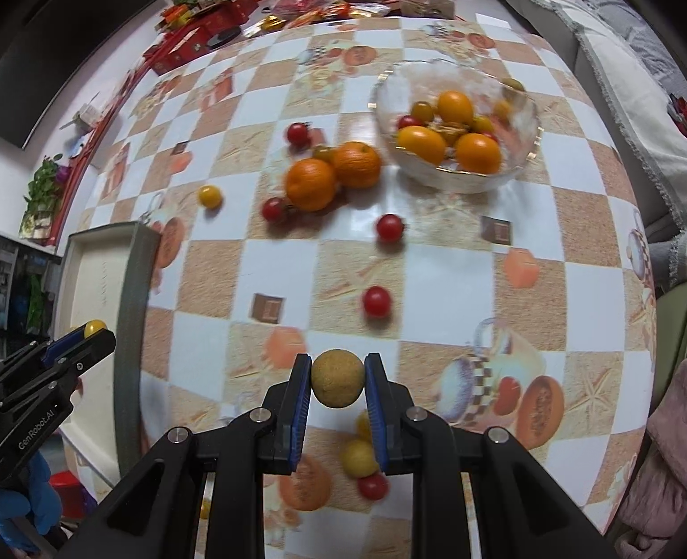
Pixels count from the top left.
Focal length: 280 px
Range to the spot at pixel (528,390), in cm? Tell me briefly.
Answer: 14.3 centimetres, roughly.
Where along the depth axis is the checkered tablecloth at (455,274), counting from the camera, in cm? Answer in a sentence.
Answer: That's 17.3 centimetres.
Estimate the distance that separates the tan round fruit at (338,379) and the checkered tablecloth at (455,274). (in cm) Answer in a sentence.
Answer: I'd say 11.2 centimetres.
